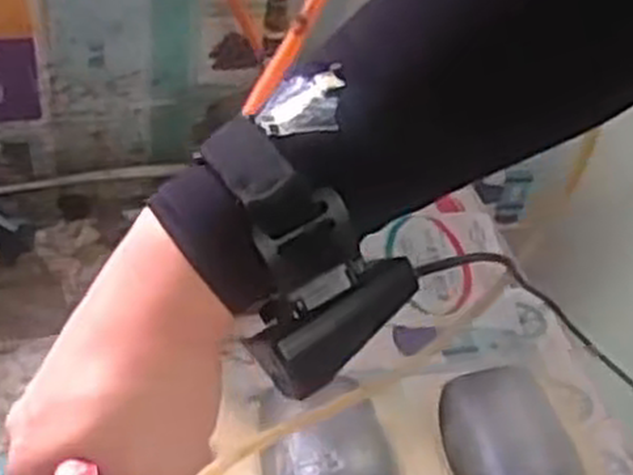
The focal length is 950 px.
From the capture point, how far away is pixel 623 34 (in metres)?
0.371

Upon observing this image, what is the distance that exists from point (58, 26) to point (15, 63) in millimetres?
45

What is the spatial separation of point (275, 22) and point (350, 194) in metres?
0.321

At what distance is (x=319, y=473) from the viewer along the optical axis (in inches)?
22.45

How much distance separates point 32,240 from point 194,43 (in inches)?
8.07

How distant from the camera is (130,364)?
32.8 centimetres

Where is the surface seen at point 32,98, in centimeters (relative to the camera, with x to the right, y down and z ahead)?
(-22.3, -10.8, 74.9)

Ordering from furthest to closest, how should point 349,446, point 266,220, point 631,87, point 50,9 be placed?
point 50,9 > point 349,446 > point 631,87 > point 266,220

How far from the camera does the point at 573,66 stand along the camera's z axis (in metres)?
0.373

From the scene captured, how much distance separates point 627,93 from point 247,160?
152 millimetres

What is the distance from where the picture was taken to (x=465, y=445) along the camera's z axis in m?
0.613

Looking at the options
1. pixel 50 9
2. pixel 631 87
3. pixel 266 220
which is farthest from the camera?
pixel 50 9

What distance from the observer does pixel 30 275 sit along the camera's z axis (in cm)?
73.4

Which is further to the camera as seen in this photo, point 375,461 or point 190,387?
point 375,461

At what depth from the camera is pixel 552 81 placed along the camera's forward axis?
0.372 meters

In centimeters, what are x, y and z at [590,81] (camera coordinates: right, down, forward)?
(10.5, -5.9, 37.4)

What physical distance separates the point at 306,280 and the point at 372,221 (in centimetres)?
4.0

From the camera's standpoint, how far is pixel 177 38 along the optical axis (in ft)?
2.452

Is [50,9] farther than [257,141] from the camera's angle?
Yes

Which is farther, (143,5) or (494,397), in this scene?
(143,5)

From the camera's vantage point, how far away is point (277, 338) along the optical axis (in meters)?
0.362

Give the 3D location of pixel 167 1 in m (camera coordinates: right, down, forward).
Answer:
(-0.112, -0.175, 0.727)

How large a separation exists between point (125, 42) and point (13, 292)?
210 millimetres
